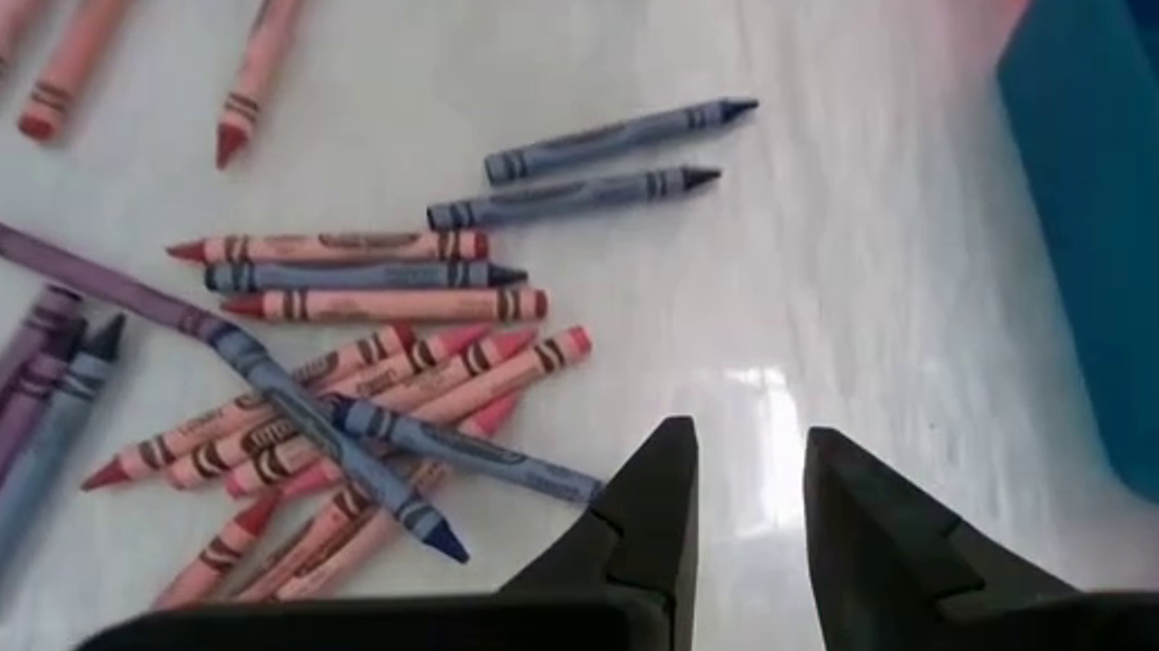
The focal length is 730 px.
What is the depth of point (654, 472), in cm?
8.6
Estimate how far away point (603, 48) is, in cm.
24.9
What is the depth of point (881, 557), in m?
0.074
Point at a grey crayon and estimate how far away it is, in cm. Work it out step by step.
Pixel: (555, 153)
Edge pixels: (486, 172), (755, 102)
Apparent size = √((755 - 486)² + (172 - 102)²) = 278 px
Real size ≈ 9.1 cm
Depth = focal length · real size / apparent size = 730 · 9.1 / 278 = 23.9 cm
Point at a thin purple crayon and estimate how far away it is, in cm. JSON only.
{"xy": [52, 310], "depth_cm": 19.2}
